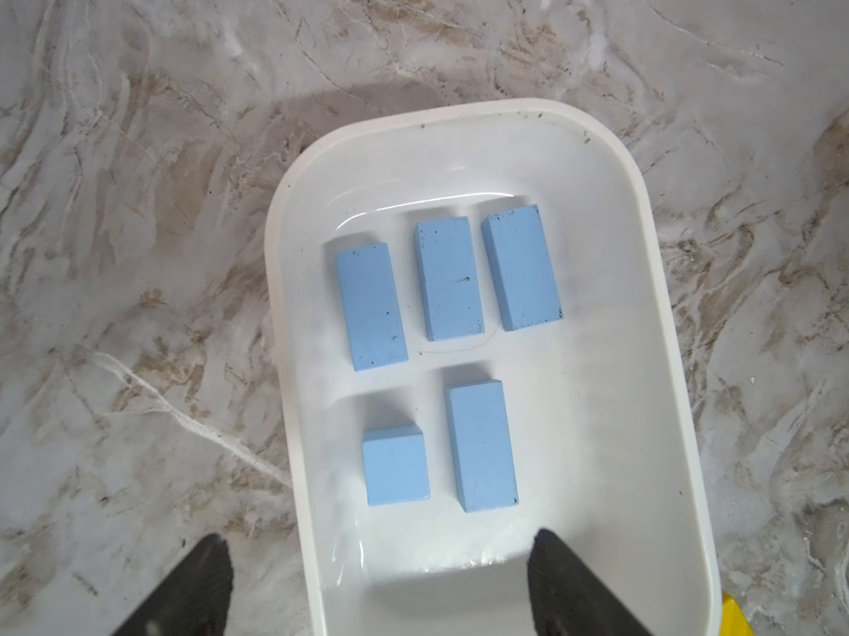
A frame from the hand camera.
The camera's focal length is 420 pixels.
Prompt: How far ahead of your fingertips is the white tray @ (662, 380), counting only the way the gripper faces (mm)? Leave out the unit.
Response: 83

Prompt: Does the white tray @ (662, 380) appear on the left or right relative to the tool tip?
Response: right

